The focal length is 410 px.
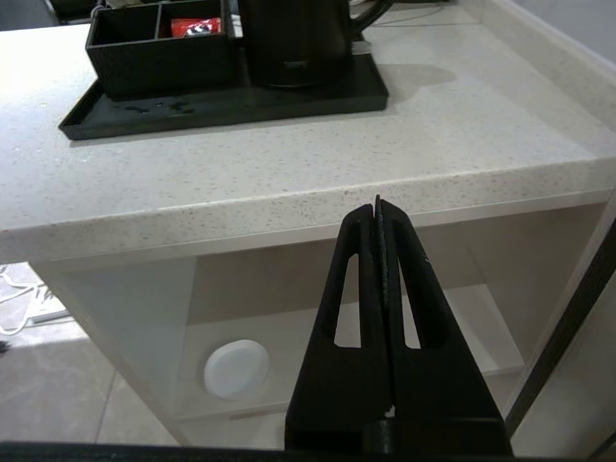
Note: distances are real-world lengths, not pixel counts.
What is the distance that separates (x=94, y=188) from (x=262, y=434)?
0.481 meters

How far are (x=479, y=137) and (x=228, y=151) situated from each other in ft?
0.807

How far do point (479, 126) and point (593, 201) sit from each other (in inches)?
5.47

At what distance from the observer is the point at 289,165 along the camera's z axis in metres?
0.384

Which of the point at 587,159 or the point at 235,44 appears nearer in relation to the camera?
the point at 587,159

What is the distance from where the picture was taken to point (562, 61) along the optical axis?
44.3cm

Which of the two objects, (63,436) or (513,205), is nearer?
(513,205)

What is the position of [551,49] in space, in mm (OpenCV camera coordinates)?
(284, -212, 459)

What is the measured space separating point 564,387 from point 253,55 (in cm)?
63.6

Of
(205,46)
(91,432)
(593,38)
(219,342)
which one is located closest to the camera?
(593,38)

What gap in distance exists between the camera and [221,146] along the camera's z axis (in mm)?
422

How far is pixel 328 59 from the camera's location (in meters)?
0.488

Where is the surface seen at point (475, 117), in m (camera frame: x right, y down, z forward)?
(0.174, -0.117, 0.418)

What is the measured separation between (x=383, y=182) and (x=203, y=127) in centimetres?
21.6

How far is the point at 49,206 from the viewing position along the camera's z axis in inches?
14.76

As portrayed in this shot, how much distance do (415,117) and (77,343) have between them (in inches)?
49.59

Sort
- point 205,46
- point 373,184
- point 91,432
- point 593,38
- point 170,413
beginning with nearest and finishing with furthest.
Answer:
1. point 373,184
2. point 593,38
3. point 205,46
4. point 170,413
5. point 91,432

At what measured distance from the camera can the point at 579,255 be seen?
1.498 ft

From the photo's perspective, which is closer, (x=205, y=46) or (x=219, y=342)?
(x=205, y=46)

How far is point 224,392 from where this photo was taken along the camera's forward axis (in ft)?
2.042

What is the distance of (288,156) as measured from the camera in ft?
1.304

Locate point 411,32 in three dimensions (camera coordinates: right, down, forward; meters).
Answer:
(0.156, -0.298, 0.611)

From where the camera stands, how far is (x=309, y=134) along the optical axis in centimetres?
42.2
